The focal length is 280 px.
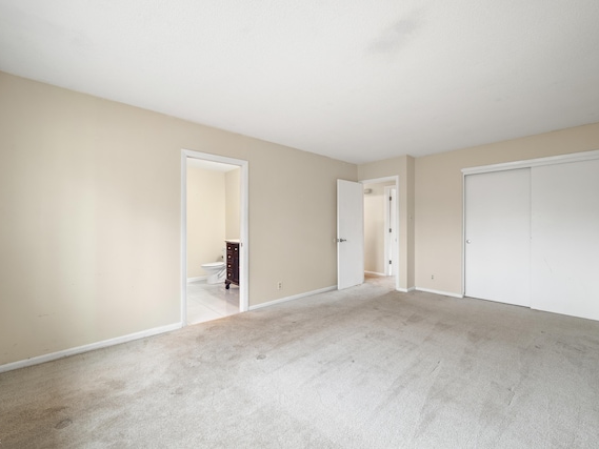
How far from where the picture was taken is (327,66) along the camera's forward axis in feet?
7.13

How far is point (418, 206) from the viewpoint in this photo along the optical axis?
196 inches

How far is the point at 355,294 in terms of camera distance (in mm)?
4687

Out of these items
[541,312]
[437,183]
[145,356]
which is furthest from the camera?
[437,183]

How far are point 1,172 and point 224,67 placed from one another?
2.00 m

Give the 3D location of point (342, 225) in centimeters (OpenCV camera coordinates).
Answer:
(81, 2, 511)

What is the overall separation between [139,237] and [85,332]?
99 cm

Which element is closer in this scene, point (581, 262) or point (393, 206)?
point (581, 262)

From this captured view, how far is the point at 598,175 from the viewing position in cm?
334

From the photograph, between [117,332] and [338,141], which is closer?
[117,332]

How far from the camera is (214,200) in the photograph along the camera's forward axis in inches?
245

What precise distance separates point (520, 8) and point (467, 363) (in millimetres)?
2562

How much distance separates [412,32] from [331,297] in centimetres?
371

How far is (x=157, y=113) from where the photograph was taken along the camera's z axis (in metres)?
3.07

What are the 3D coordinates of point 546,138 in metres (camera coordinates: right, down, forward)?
(3.34, -1.17, 3.65)

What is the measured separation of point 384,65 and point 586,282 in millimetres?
3792

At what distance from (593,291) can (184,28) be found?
5.13 metres

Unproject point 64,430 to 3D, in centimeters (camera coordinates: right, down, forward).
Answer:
(-136, 120, 164)

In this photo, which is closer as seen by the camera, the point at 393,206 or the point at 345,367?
the point at 345,367

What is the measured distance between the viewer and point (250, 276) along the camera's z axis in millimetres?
3873

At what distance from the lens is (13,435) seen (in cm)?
160

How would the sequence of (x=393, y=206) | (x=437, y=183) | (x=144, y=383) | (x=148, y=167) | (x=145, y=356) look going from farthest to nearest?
(x=393, y=206), (x=437, y=183), (x=148, y=167), (x=145, y=356), (x=144, y=383)

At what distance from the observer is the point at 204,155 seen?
342 centimetres
